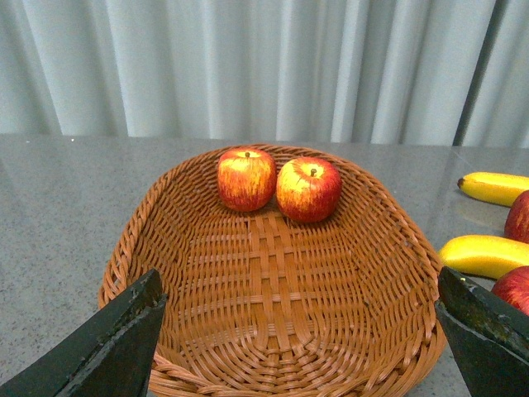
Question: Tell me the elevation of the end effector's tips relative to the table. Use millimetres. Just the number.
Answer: 150

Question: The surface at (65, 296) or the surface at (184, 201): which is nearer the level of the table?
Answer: surface at (65, 296)

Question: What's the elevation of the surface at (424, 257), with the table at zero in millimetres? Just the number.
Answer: 66

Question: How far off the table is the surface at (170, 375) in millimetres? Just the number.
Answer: 61

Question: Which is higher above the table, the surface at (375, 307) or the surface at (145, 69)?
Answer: surface at (145, 69)

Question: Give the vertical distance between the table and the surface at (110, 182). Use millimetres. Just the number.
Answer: 0

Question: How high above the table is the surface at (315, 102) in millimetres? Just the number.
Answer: 69

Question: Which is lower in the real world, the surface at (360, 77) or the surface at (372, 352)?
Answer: surface at (372, 352)

